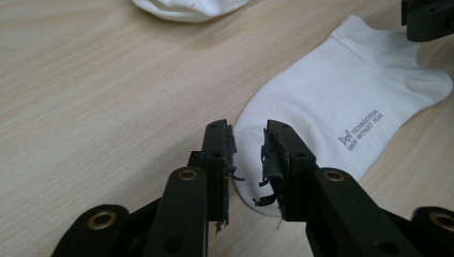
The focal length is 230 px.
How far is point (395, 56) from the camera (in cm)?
19.0
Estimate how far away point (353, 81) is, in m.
0.168
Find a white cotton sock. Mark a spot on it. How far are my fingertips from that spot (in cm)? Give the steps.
Where the fingertips would meet: pixel (248, 141), depth ≈ 11.2 cm
White cotton sock: pixel (349, 93), depth ≈ 16.2 cm
Ahead = object depth - fingertip depth = 16.2 - 11.2 = 5.0 cm
Right of the fingertips ≈ 7.6 cm
Down from the fingertips ≈ -3.1 cm
Distance = √(ahead² + right² + down²) = √(5.0² + 7.6² + (-3.1)²) = 9.6 cm
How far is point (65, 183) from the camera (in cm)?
10.4
